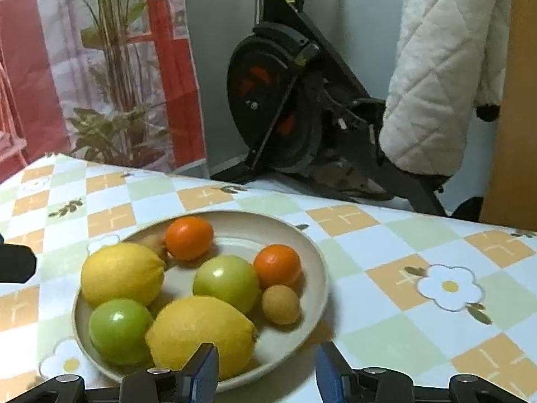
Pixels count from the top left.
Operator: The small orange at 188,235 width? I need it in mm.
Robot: About 42 mm across.
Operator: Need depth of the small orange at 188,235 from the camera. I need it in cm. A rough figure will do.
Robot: Looks like 35 cm.
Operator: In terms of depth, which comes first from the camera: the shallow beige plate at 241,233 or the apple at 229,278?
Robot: The apple, I think.
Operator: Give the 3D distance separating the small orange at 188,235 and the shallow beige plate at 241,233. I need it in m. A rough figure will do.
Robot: roughly 0.05 m
